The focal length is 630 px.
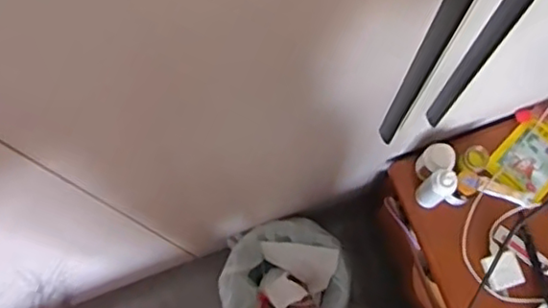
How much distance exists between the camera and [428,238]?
3.682 ft

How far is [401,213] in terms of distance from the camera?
1190mm

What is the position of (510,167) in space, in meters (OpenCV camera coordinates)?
(0.419, 0.024, 1.109)

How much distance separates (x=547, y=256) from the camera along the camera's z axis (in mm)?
1098

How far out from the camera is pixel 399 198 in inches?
45.92

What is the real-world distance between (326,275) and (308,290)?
50 mm

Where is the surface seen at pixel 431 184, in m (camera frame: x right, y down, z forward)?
(0.256, 0.050, 1.018)

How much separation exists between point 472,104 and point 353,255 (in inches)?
36.36

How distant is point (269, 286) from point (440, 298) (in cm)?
39.3

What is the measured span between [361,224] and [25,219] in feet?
3.90

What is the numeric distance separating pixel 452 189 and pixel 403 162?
15.9cm

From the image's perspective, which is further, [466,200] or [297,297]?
[297,297]

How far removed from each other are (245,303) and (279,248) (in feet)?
0.52

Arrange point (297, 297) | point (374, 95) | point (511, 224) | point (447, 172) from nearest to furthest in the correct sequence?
point (374, 95)
point (447, 172)
point (511, 224)
point (297, 297)

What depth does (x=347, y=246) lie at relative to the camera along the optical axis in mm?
1879

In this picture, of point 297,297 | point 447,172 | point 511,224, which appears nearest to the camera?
point 447,172

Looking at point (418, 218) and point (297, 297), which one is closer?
point (418, 218)

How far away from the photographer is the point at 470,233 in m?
1.07

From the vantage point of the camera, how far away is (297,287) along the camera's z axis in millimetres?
1333

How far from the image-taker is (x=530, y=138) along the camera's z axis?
112.0cm

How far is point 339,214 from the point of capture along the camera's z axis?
192.0 cm

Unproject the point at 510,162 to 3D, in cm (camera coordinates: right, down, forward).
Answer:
(42.1, 1.5, 111.2)
